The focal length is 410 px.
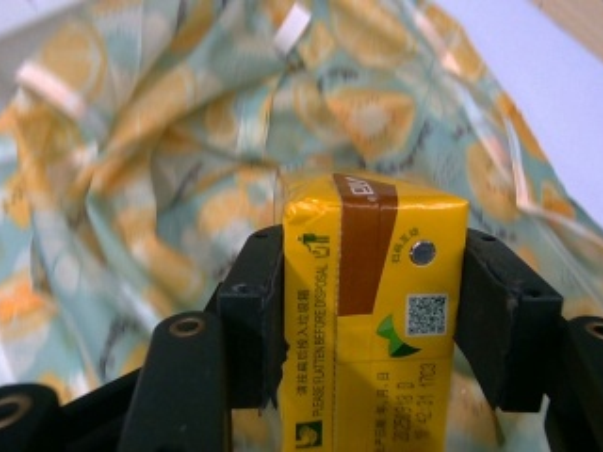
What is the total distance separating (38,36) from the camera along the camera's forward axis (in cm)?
20.5

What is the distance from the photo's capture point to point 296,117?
20.9 cm

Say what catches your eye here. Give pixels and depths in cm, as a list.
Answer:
- yellow drink carton (368, 311): 8.6 cm

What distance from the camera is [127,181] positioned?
0.179m

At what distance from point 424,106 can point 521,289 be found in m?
0.152

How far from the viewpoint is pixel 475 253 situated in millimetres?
83

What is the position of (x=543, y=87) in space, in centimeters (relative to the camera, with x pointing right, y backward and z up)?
(15.9, -25.7, 9.1)

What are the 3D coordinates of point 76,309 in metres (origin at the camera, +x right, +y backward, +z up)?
(-0.074, -0.140, -0.028)

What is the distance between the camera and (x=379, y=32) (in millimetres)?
202

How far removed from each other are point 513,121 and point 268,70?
128 millimetres

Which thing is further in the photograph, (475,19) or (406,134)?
(475,19)

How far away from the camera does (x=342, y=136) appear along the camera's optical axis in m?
0.210

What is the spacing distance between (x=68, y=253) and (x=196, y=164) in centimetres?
8.0

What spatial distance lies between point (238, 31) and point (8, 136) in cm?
11.6

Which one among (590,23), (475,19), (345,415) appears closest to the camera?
(345,415)

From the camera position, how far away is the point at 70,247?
145mm

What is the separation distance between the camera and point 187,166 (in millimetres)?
207

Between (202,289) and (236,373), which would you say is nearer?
(236,373)
